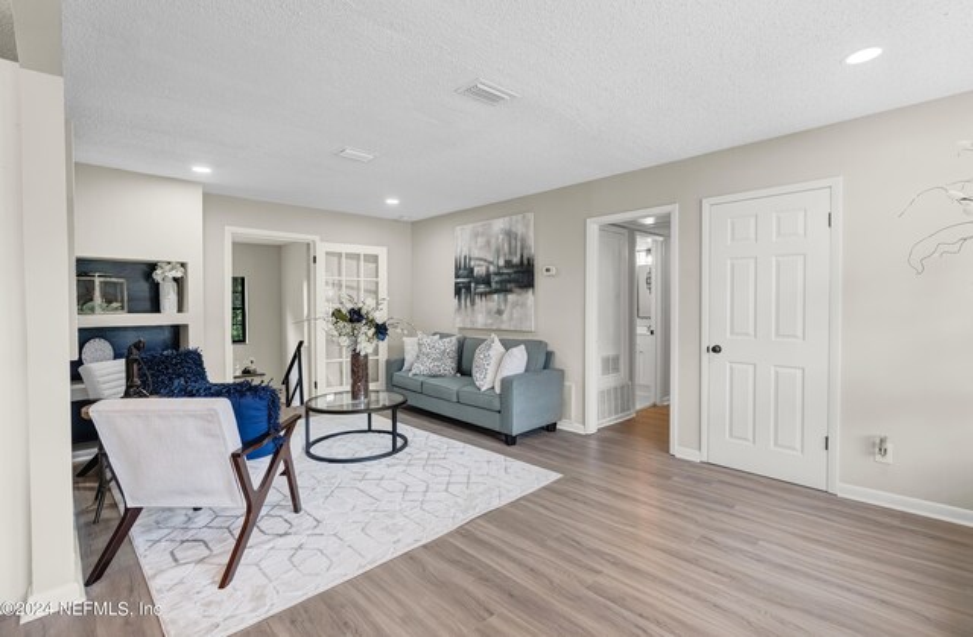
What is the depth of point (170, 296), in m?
4.250
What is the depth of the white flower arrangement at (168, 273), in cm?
422.7
